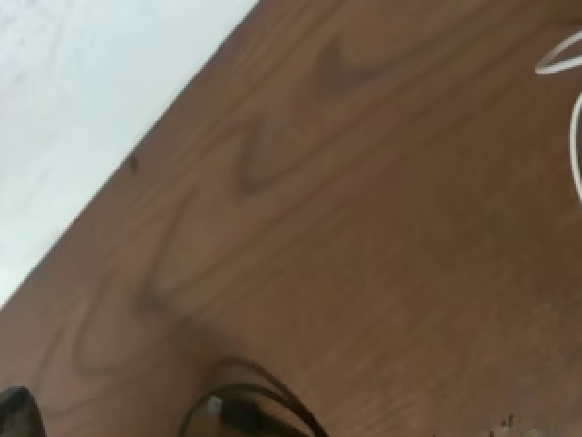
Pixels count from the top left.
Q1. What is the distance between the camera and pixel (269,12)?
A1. Around 0.416 m

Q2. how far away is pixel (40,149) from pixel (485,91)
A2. Around 0.312 m

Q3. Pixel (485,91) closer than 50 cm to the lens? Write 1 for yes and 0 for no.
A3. 1

